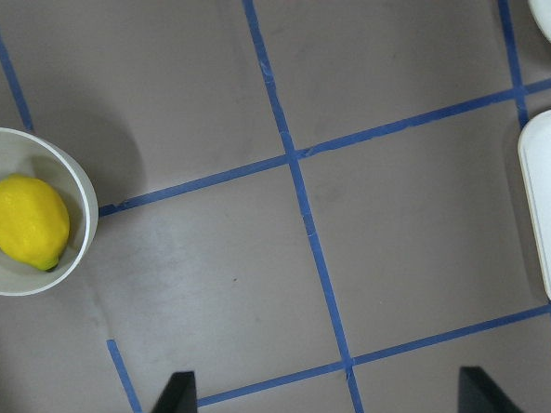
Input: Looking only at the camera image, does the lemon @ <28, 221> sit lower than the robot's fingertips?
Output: no
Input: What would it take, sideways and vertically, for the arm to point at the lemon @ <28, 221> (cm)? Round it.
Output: left: 25 centimeters and up: 3 centimeters
